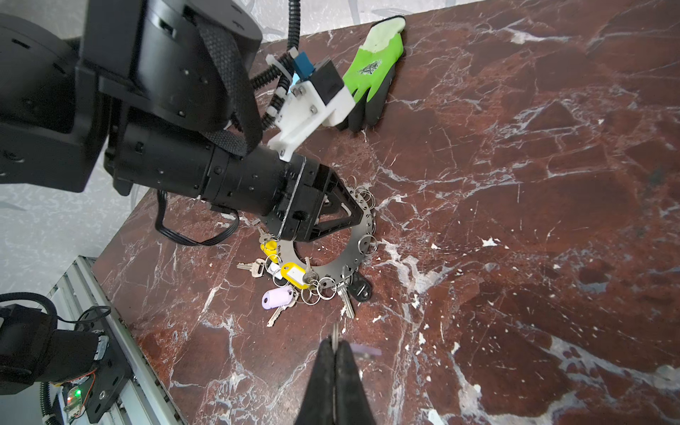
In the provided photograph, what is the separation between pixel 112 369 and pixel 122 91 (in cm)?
42.3

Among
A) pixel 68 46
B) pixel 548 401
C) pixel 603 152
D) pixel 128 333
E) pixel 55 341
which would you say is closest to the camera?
pixel 68 46

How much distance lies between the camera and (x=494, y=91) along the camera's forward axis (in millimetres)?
313

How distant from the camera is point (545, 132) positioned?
0.263m

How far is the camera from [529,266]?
0.216 meters

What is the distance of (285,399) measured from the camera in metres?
0.250

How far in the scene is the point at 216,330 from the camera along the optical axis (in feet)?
1.063

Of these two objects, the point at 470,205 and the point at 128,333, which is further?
the point at 128,333

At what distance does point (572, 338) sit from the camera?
0.186 meters

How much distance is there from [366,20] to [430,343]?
0.615m

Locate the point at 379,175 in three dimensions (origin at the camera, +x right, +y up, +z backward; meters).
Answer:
(0.067, 0.050, -0.328)

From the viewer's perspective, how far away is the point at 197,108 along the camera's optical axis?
5.23 inches

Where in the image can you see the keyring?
[363, 246]

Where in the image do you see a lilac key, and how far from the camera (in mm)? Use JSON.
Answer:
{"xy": [364, 351], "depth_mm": 240}

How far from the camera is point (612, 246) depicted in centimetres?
20.0

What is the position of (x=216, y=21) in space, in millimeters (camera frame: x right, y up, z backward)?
(-53, 84, -112)

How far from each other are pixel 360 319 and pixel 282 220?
0.444 feet

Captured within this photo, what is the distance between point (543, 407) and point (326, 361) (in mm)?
207

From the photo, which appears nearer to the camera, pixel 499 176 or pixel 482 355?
pixel 482 355
